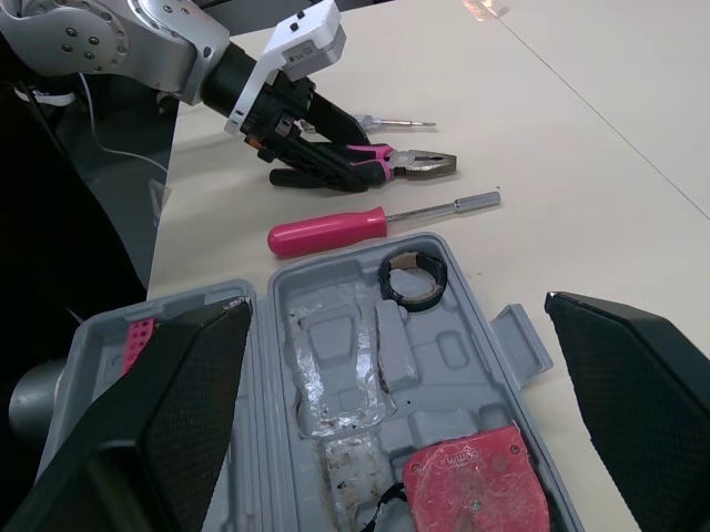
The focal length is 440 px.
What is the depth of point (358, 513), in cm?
20.3
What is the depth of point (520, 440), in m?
0.204
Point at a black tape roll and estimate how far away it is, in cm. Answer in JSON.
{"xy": [411, 259], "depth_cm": 29.2}
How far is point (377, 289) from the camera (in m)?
0.291
